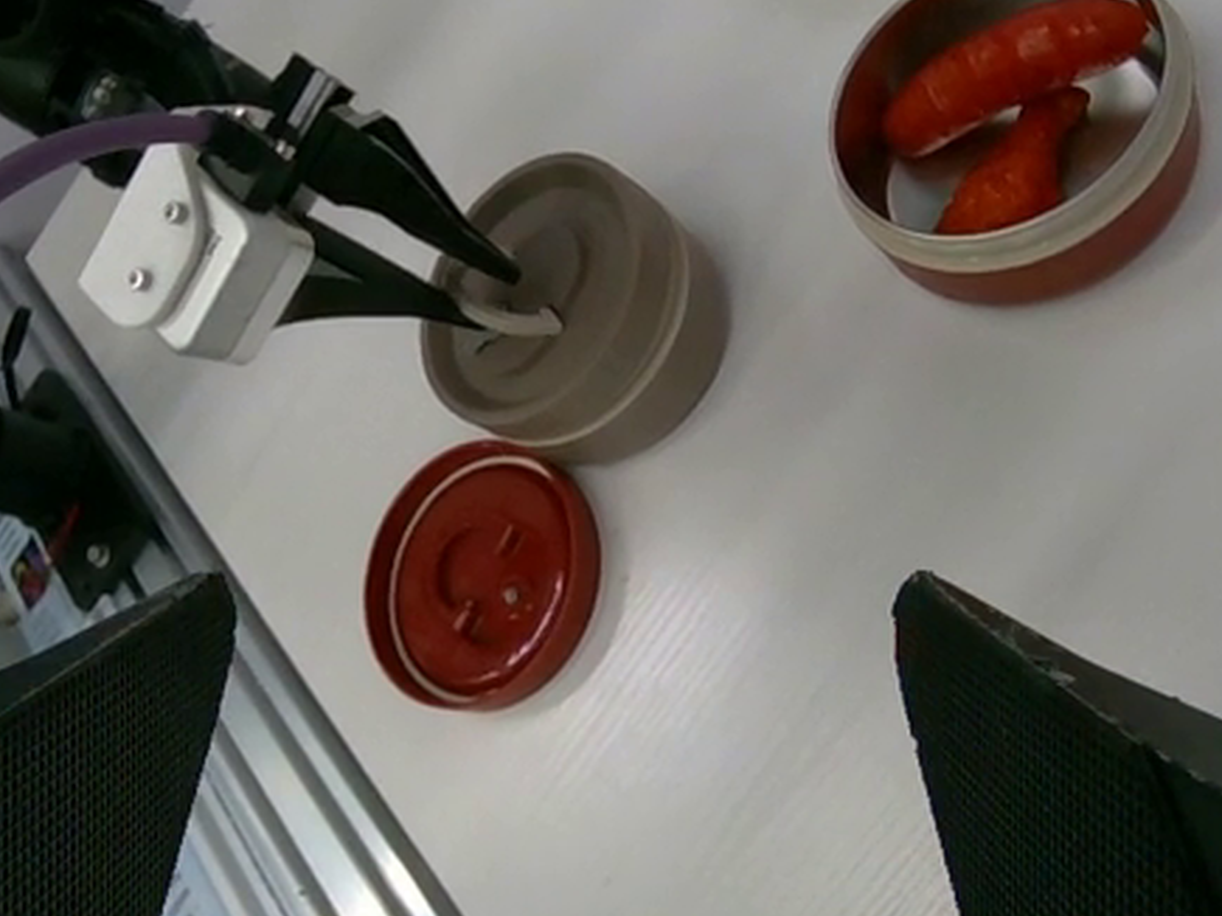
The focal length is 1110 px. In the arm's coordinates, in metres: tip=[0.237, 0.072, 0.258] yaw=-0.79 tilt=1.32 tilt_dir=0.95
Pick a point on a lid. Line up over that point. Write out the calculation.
Lid: at (487, 554)
Where the gripper would land: (998, 768)
Offset right in the image ≈ -0.203 m
Offset up in the image ≈ 0.104 m
Image right, in the arm's axes = (cos(yaw), sin(yaw)) = (cos(-0.79), sin(-0.79)) = (0.704, -0.710)
Image up, in the arm's axes = (-sin(yaw), cos(yaw)) = (0.710, 0.704)
Move = offset right × image right + offset up × image up = -0.203 × (0.704, -0.710) + 0.104 × (0.710, 0.704) = (-0.069, 0.217) m
New position = tip + move = (0.237, 0.072) + (-0.069, 0.217) = (0.168, 0.289) m
Length of the move = √((-0.069)² + 0.217²) = 0.228 m
Lined up before the move (within 0.02 m)? 0.228 ≥ 0.02, so no
